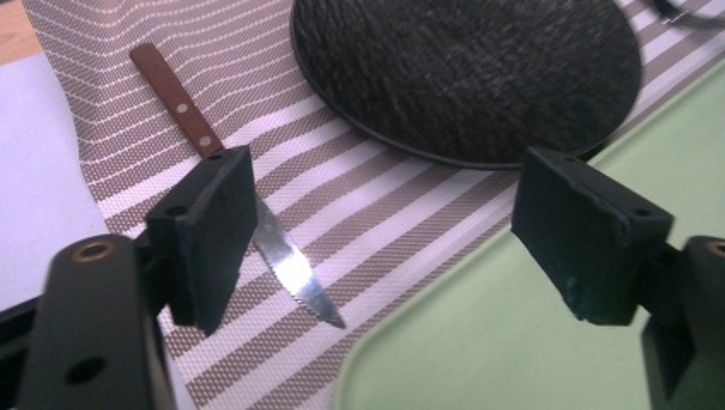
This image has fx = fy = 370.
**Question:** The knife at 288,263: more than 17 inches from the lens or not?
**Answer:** No

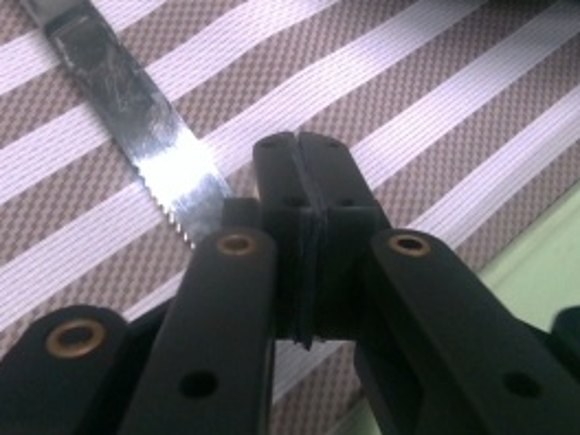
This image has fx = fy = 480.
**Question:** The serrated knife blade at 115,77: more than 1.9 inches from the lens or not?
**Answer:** Yes

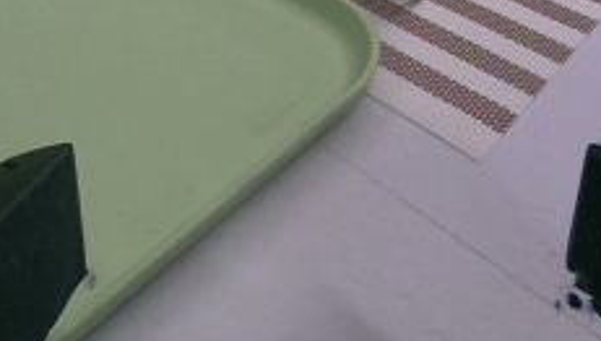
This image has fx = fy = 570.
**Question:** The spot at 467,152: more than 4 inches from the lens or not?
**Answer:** Yes

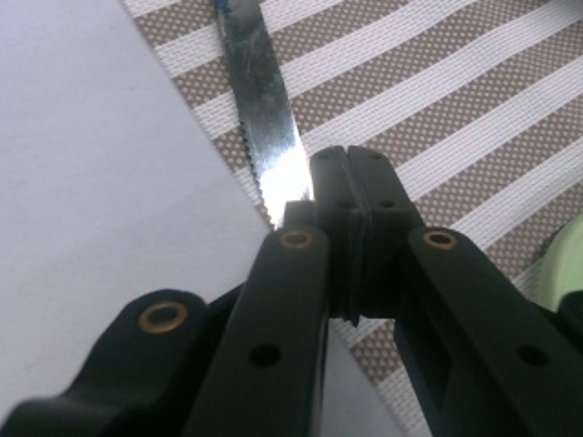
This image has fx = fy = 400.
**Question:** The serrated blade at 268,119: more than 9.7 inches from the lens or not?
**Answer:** No

